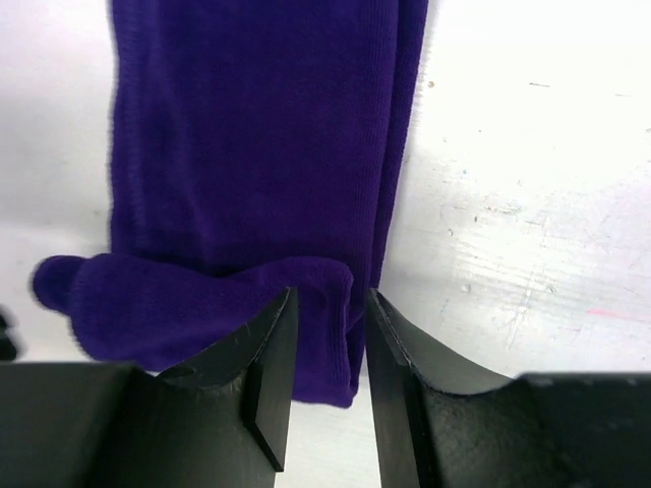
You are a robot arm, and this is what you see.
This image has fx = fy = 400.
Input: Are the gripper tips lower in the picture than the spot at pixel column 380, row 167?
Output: yes
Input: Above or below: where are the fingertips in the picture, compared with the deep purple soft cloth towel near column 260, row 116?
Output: below
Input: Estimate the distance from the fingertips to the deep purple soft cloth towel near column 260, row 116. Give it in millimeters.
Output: around 97 mm
